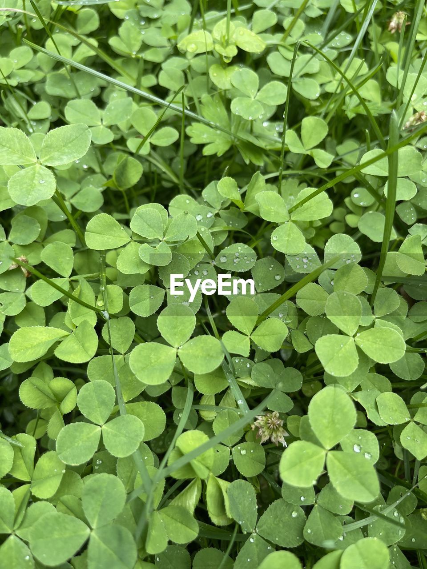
In camera coordinates, the green leaf @ 331,415 has a depth of 19.8 cm.
The distance between the lens and point 361,335 is 21.8 cm.
The z-distance from the camera to point 340,92 is 27.5 cm.
